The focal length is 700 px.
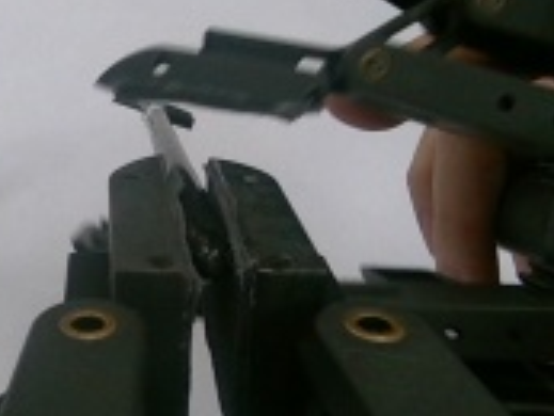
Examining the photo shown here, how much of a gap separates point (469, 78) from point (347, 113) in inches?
1.44

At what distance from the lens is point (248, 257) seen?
87 mm

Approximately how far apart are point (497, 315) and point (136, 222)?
5.9 centimetres

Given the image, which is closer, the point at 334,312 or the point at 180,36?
the point at 334,312

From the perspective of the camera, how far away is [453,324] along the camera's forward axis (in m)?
0.117

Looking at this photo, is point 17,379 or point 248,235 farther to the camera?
point 248,235

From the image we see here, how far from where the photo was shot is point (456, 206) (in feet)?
0.604

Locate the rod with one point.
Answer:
(171, 142)

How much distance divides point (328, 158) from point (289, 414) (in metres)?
0.295

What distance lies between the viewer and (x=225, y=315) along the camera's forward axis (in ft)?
0.307

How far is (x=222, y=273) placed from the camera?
0.097m

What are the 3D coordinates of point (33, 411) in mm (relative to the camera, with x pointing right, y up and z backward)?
(-22, -18, -59)

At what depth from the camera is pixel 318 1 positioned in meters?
0.485

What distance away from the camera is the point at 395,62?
4.92 inches

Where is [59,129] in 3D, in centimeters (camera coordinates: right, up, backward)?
(-9.9, 3.6, -30.6)

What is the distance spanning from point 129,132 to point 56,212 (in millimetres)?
66

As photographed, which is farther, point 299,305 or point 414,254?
point 414,254

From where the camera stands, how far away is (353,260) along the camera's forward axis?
336 millimetres
